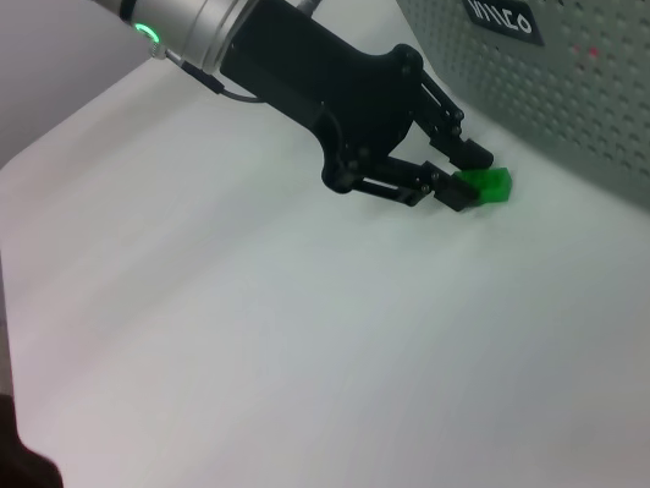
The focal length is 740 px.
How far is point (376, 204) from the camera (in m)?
0.429
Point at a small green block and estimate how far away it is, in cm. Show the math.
Position in the image: (492, 181)
Endpoints: (482, 171), (485, 204)
Size in the image = sqrt((485 - 482)^2 + (204 - 171)^2) = 33 px
Physical size ≈ 1.8 cm
Distance from the camera = focal length * physical size / size in the image = 740 * 1.8 / 33 = 40.4 cm
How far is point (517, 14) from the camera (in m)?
0.305
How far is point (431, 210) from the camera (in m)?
0.405
